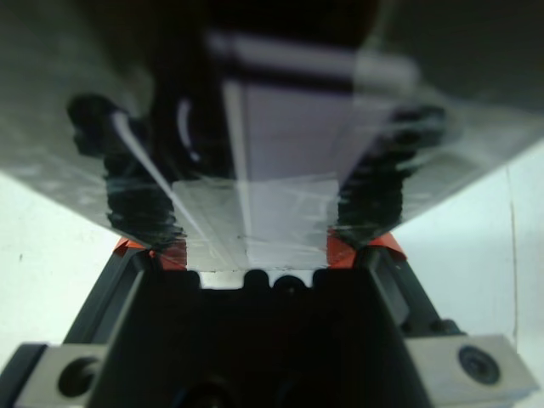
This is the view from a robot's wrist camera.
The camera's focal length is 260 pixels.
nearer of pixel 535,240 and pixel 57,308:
pixel 57,308
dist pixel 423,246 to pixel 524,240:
7.9cm
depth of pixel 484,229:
16.5cm
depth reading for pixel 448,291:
15.6cm
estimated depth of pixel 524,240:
16.8cm
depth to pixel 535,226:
17.0cm
